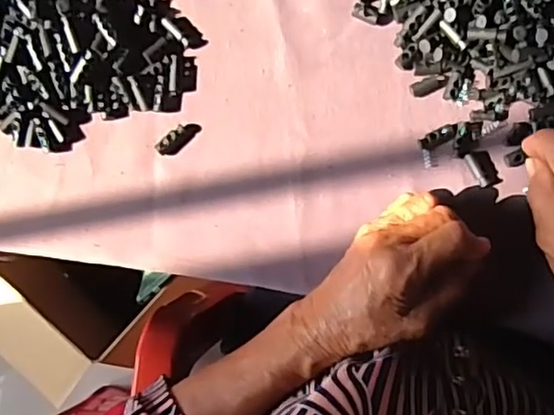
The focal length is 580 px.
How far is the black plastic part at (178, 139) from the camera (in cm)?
40.1
